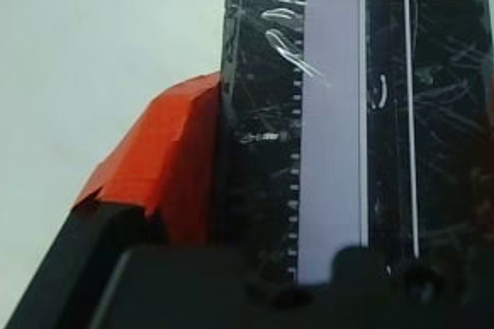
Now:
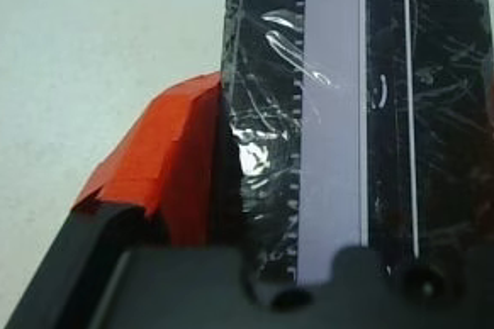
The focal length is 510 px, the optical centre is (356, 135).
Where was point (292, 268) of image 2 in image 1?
moved
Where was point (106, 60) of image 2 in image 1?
out of view
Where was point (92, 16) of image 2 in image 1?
out of view
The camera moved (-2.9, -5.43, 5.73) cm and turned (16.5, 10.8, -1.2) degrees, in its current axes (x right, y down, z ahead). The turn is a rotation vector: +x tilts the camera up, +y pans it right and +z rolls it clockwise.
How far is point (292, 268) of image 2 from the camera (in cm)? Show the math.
In image 1: it moved, so can't triangulate
Depth: about 10.2 cm
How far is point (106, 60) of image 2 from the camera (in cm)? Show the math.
In image 1: out of view, so can't triangulate
Depth: about 16.0 cm
